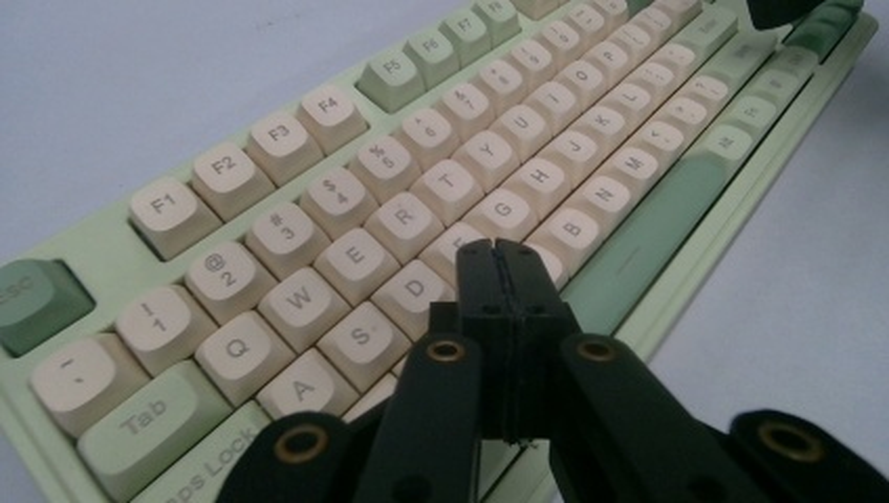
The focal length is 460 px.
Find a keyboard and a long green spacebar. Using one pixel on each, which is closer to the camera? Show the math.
Keyboard: at (581, 128), depth ≈ 16.2 cm
Long green spacebar: at (606, 288), depth ≈ 12.9 cm
Compare the depths: 12.9 < 16.2
Answer: long green spacebar
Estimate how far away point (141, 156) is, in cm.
18.1
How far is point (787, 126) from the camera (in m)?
0.178
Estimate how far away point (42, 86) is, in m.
0.198
